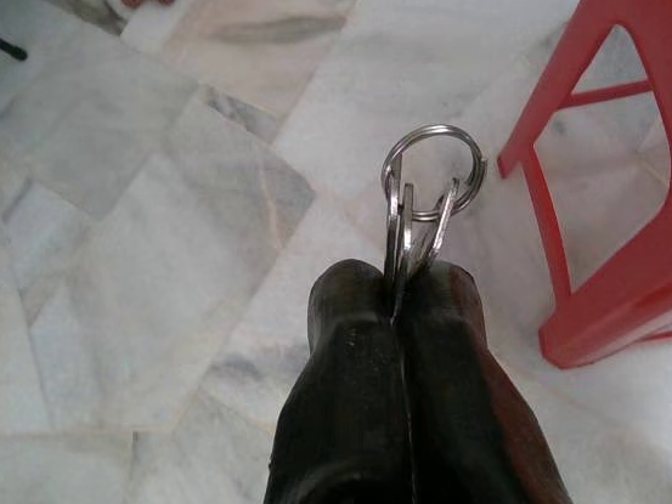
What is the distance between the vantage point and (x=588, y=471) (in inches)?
23.86

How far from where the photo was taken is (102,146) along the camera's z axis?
3.023ft

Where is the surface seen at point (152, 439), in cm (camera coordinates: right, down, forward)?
(-28.2, 28.8, 76.1)

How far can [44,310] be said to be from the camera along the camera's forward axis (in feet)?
2.850

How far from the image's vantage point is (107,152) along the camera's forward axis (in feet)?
3.005

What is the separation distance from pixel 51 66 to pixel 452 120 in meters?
0.788

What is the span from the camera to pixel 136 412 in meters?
0.780

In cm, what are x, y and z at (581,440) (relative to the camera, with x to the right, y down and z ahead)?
(31.9, 24.5, 61.8)

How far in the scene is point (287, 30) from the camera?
893 millimetres

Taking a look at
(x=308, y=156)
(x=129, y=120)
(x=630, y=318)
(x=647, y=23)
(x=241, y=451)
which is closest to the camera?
(x=647, y=23)

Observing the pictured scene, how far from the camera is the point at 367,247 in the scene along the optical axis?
75.8 centimetres

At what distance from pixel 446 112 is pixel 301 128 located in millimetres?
239

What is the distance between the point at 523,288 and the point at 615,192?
0.624ft

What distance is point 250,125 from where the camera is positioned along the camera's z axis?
33.90 inches

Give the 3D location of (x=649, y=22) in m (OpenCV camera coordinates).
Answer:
(0.207, -0.152, 0.320)

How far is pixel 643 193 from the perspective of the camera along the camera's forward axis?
67.5 centimetres

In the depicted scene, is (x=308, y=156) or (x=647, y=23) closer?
(x=647, y=23)

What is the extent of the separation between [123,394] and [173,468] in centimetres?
14.6

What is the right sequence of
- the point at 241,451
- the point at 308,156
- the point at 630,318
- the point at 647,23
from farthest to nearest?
the point at 308,156, the point at 241,451, the point at 630,318, the point at 647,23

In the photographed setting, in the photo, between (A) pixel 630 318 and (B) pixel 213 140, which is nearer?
(A) pixel 630 318

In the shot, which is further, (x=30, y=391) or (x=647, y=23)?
(x=30, y=391)

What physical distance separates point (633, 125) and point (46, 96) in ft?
3.400

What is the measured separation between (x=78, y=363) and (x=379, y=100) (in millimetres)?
662
